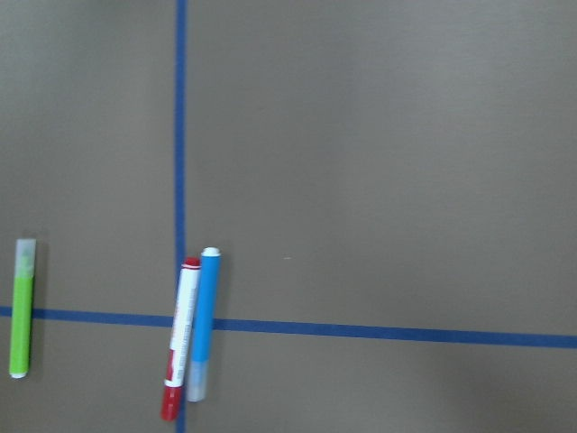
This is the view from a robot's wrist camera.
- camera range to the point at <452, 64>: 0.329 m
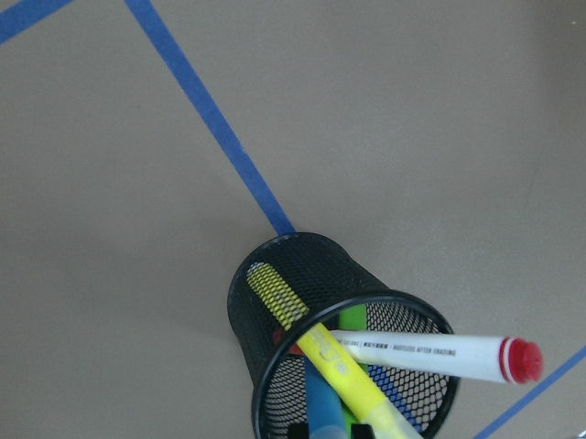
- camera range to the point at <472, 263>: 0.290 m
